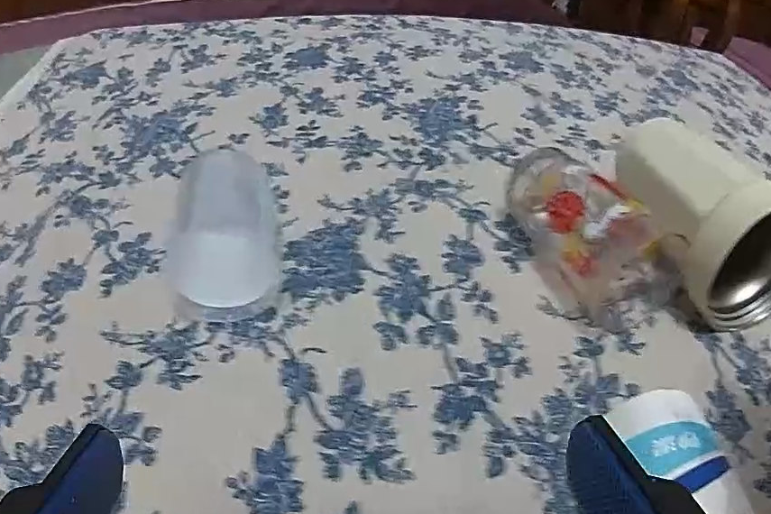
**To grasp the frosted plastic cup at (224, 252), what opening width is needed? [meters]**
Around 0.053 meters.

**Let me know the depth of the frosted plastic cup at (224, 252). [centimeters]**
Around 26.4 centimeters.

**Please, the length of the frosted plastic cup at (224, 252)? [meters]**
Around 0.095 meters.

